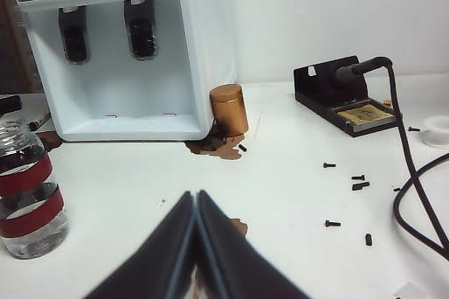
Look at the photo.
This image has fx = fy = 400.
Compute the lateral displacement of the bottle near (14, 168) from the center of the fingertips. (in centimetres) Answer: left 15.3 centimetres
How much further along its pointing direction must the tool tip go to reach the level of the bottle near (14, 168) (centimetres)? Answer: 21.0 centimetres
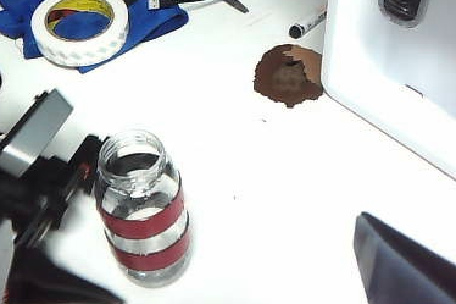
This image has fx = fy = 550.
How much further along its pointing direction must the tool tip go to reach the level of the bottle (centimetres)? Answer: 21.8 centimetres
